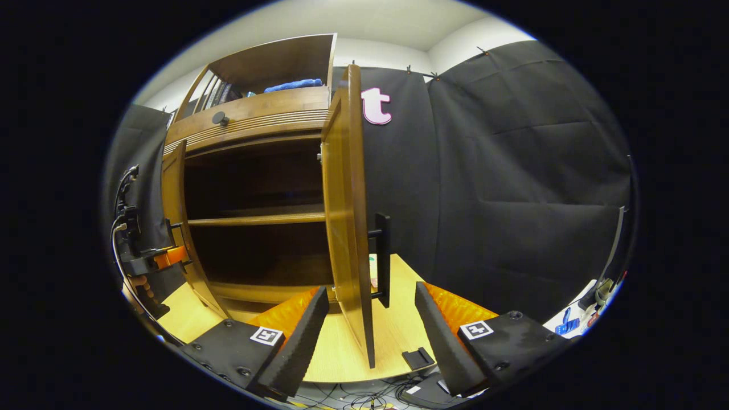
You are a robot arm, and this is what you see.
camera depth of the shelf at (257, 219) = 16.6 inches.
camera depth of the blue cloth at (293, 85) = 16.1 inches.
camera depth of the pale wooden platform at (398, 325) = 19.4 inches.
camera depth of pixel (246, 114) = 14.1 inches.
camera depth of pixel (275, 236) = 33.2 inches.
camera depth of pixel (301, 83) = 16.2 inches.
